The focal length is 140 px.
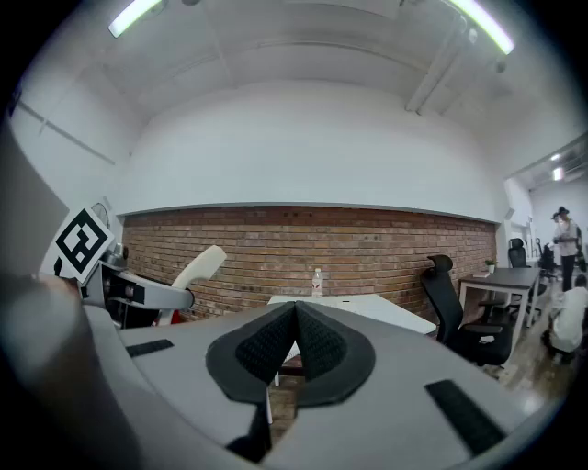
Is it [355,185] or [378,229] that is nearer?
[355,185]

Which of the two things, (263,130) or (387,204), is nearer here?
(387,204)

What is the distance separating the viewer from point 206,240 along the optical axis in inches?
43.18

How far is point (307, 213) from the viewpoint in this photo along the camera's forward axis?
1086mm

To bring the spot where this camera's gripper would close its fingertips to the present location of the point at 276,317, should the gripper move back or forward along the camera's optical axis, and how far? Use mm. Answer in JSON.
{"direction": "back", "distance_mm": 22}

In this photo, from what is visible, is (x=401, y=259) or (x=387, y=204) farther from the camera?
(x=401, y=259)

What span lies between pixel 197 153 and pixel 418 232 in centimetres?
214.1

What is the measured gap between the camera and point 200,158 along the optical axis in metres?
1.014

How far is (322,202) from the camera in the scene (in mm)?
945

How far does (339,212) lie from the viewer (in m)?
1.076

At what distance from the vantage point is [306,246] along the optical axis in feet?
3.449

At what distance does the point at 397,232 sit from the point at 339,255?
1.842 feet

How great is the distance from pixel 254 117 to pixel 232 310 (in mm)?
1707

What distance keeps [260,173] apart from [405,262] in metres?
1.393

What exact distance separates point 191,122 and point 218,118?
373 mm

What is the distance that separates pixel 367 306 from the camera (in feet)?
2.468

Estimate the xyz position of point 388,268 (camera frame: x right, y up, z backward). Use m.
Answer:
(0.759, -0.282, -0.995)

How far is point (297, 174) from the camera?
38.23 inches

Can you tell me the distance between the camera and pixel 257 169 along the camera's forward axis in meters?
0.983

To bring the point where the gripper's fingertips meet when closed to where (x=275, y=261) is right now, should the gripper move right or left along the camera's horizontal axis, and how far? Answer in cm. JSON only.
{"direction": "left", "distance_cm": 14.6}

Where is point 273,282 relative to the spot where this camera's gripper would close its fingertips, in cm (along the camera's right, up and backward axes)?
(-16.0, -31.7, -91.8)

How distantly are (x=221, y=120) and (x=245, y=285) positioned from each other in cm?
155.2

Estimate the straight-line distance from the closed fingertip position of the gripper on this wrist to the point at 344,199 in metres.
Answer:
0.955

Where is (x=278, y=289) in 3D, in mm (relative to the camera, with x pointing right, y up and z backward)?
(-125, -425, -1014)

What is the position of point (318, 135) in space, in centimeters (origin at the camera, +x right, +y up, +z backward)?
(19.3, 82.2, -100.6)
